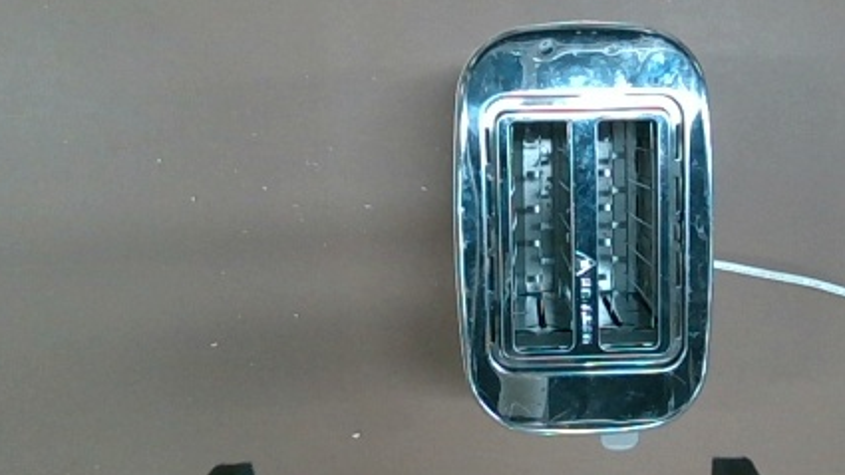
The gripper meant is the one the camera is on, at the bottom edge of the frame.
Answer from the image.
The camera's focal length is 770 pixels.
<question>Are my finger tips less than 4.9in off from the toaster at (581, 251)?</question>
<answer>No</answer>
